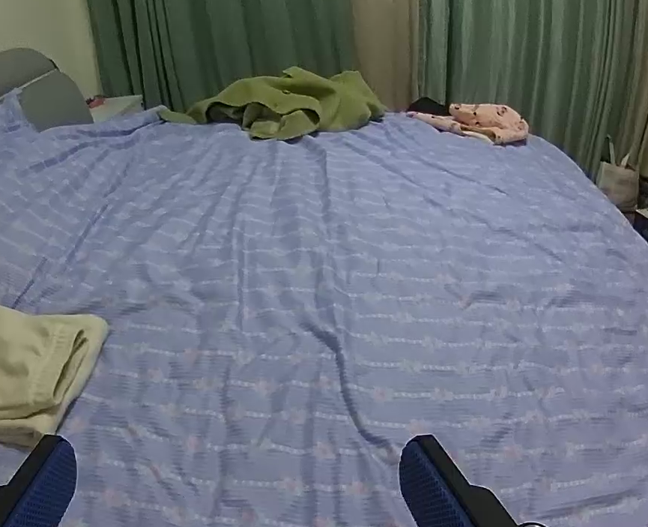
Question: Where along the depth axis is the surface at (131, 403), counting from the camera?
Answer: Close to 22.9 in.

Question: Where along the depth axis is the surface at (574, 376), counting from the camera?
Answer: Close to 25.5 in.

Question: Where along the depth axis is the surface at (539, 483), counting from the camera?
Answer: Close to 19.6 in.

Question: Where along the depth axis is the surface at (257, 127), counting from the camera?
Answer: Close to 58.4 in.

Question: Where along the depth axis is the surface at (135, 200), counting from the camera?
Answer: Close to 41.3 in.

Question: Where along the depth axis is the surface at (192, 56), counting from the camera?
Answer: Close to 90.1 in.

